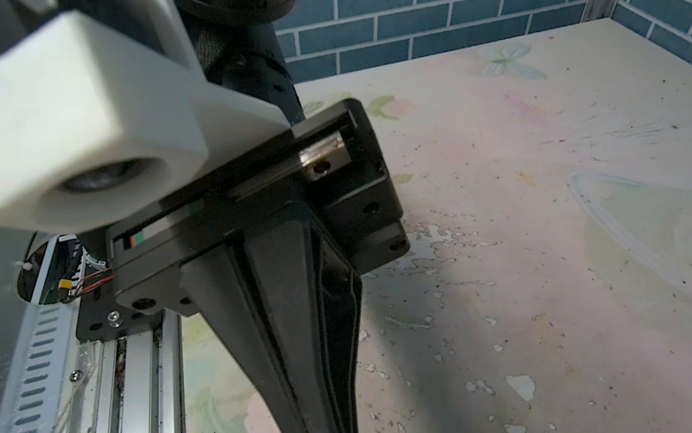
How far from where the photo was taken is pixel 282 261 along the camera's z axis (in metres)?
0.13

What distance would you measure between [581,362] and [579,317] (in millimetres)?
40

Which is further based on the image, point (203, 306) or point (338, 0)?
point (338, 0)

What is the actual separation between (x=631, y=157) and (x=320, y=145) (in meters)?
0.48

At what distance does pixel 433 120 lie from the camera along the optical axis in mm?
559

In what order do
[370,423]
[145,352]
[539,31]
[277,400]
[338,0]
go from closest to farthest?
[277,400]
[370,423]
[145,352]
[338,0]
[539,31]

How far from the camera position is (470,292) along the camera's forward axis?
37.6 centimetres

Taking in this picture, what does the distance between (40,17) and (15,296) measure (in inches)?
17.11

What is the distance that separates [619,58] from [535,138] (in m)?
0.24

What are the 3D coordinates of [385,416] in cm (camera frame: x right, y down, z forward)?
(2.9, 13.8, 30.3)

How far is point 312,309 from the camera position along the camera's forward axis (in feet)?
0.41

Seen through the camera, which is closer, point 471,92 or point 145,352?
point 145,352

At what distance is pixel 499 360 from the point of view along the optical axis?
13.01 inches

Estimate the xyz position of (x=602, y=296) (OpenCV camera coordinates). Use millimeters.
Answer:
(219, 66, 368)

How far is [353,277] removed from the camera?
16.8 centimetres

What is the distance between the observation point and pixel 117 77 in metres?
0.07

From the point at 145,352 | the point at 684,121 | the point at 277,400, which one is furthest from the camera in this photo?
the point at 684,121

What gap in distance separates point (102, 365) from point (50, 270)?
13.5 centimetres

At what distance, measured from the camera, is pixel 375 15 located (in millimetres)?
680

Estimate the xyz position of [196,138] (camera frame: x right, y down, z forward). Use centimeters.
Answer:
(-3.0, -1.4, 8.5)

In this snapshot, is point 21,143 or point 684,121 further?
point 684,121

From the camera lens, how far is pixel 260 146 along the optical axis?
0.14m

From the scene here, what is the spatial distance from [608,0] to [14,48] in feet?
2.97
